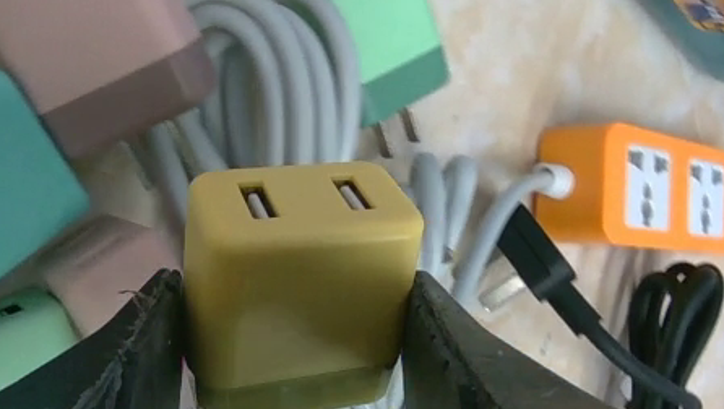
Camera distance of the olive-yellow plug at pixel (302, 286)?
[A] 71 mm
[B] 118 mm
B
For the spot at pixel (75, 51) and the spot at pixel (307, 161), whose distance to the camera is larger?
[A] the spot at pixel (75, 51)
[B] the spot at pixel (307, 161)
B
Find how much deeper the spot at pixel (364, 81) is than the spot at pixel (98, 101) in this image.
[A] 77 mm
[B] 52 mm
B
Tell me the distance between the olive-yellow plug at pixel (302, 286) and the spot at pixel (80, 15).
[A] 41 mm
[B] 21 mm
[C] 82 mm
C
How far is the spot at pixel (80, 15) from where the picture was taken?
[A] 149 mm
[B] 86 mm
A
